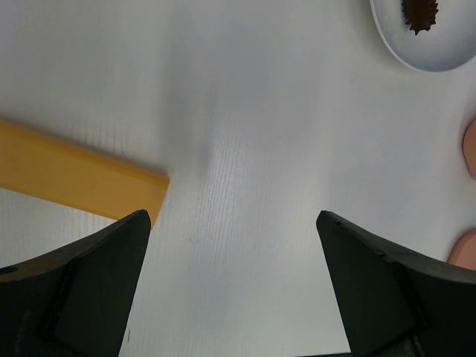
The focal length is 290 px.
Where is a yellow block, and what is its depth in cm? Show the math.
Location: (42, 166)
Edge pixels: (66, 205), (85, 148)
Size in the image = sqrt((85 - 66)**2 + (205 - 148)**2) = 60 px
True size ~ 5.2 cm
Depth = focal length * true size / size in the image = 290 * 5.2 / 60 = 25.1 cm
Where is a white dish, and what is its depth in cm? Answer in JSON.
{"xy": [443, 48], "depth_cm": 32.3}
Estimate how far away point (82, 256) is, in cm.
8.7
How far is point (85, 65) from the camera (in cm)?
24.9
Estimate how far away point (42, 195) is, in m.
0.241
